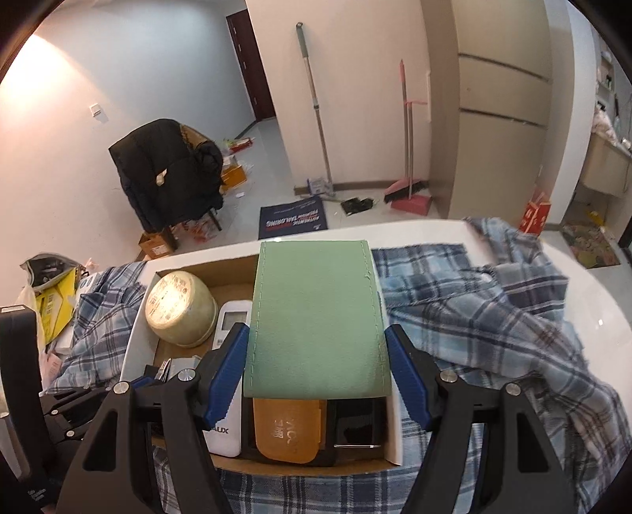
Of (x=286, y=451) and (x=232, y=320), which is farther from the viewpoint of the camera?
(x=232, y=320)

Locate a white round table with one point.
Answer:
(553, 253)

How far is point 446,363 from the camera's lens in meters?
0.169

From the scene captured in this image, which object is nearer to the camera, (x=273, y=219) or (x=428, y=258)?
(x=428, y=258)

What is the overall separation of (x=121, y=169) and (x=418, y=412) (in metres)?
1.534

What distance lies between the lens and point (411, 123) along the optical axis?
100.7 cm

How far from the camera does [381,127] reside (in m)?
1.240

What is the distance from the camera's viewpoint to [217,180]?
1.298m

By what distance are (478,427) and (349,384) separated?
0.447 feet

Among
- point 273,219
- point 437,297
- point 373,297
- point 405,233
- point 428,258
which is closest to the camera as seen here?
point 373,297

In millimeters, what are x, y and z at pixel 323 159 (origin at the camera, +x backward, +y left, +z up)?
(-1452, -56, 669)

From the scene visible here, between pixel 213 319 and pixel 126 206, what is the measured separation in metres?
1.898

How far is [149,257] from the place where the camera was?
1.563 m

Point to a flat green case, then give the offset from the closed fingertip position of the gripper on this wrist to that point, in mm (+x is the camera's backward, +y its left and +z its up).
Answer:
(316, 320), offset (9, 0, 8)

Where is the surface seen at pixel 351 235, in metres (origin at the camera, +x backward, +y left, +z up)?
(-0.290, -0.044, 0.034)

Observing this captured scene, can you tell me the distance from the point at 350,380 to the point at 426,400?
4.4 centimetres

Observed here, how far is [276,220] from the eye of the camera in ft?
5.084

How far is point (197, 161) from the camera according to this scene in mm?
1118

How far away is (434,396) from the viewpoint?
6.5 cm
